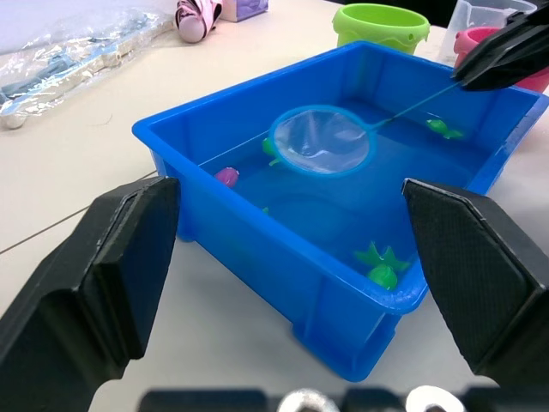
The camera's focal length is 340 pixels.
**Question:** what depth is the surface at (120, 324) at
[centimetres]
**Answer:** 6.3 cm

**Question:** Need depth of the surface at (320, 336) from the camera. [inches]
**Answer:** 7.4 in

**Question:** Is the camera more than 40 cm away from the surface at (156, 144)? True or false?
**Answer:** False

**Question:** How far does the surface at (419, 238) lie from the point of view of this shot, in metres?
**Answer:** 0.090 m

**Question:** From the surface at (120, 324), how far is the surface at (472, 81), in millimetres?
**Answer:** 250 mm

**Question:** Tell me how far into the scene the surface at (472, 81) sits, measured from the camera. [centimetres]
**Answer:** 22.1 cm

